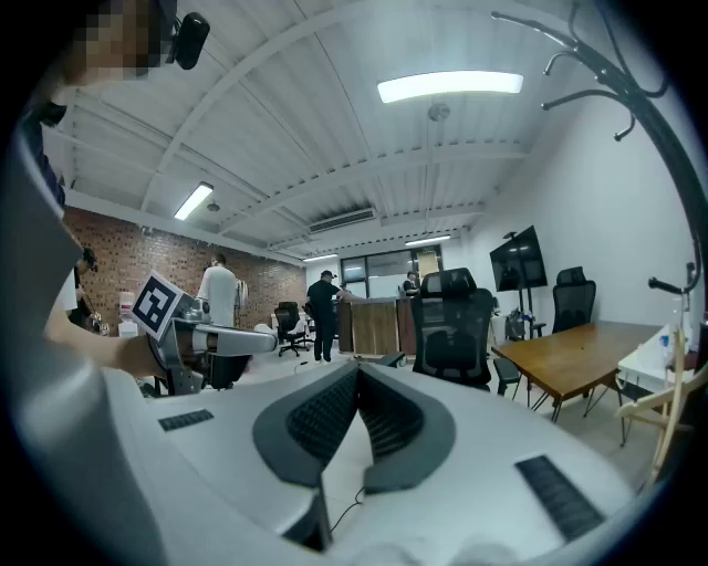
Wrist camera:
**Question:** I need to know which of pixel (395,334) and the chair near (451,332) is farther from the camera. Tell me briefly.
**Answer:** Pixel (395,334).

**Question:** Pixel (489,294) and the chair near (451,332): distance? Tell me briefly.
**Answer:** About 0.31 m, straight-line.

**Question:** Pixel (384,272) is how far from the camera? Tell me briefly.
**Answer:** 4.84 m, roughly.

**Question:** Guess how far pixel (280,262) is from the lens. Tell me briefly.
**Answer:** About 4.78 m from the camera.

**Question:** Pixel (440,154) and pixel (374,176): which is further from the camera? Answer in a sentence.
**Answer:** Pixel (374,176), it's more distant.

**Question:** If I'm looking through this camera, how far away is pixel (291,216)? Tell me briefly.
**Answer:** 3.01 m.

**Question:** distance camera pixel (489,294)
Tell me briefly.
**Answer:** Somewhere near 0.80 m.

